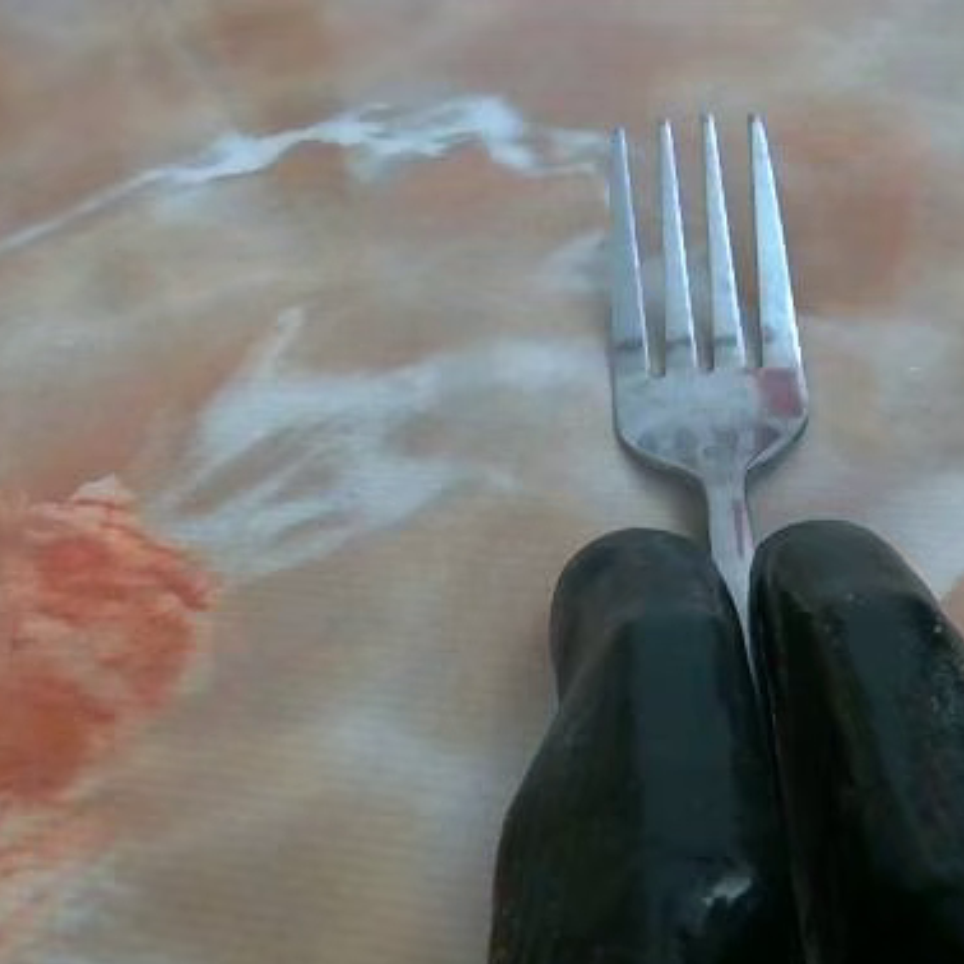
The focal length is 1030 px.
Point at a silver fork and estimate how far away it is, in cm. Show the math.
Position in the image: (710, 414)
Endpoints: (613, 381), (798, 362)
Apparent span = √((798 − 613)² + (381 − 362)²) = 186 px
Actual span ≈ 2.5 cm
Distance = focal length × actual span / apparent span = 1030 × 2.5 / 186 = 13.8 cm
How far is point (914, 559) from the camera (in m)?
0.116
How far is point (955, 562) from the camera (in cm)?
11.5
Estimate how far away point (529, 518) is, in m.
0.124
